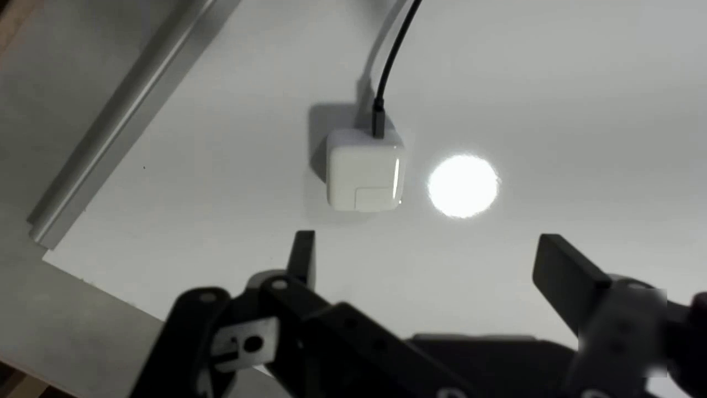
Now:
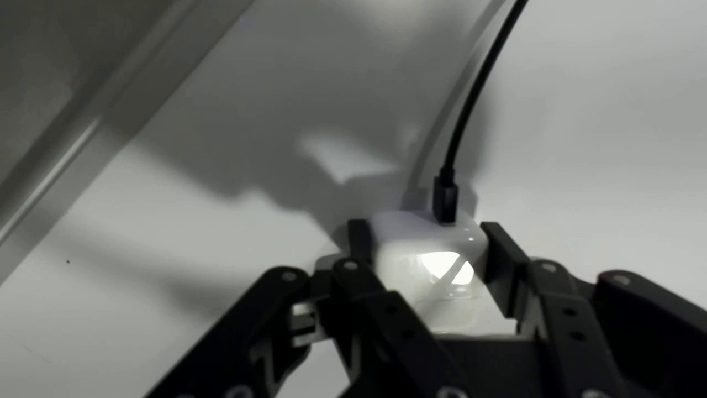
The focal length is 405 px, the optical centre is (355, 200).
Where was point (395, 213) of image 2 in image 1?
[347, 130]
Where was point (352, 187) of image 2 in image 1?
[320, 113]
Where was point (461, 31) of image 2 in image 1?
[386, 1]
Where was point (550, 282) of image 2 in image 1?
on the gripper
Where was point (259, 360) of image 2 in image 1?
on the gripper
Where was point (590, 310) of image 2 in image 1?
on the gripper
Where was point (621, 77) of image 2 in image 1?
[503, 29]
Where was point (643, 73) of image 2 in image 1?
[519, 25]
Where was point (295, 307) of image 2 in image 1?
on the gripper
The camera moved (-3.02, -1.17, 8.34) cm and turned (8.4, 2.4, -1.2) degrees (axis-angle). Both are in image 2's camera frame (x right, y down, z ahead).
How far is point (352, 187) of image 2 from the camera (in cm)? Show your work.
Match in image 1: (320, 113)
Lens distortion: small
With the camera's turn undone = (320, 113) rotated by (-8.4, -2.4, 1.2) degrees = (305, 173)
Shift in x = 305 - 352 = -47 px
Pixels from centre = 305 - 355 = -50 px
Depth = (focal length · move right - pixels from centre · move ahead) / shift = (405 · (-3.02) - (-50) · 8.34) / (-47) = (-1223.1 - (-417)) / (-47) = -806.1 / (-47) = 17.2 cm
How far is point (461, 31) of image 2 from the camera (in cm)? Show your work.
Match in image 1: (386, 1)
Lens distortion: small
With the camera's turn undone = (386, 1) rotated by (-8.4, -2.4, 1.2) degrees = (371, 71)
Shift in x = 371 - 461 = -90 px
Pixels from centre = 371 - 355 = 16 px
Depth = (focal length · move right - pixels from centre · move ahead) / shift = (405 · (-3.02) - 16 · 8.34) / (-90) = (-1223.1 - 133.44) / (-90) = -1356.54 / (-90) = 15.1 cm
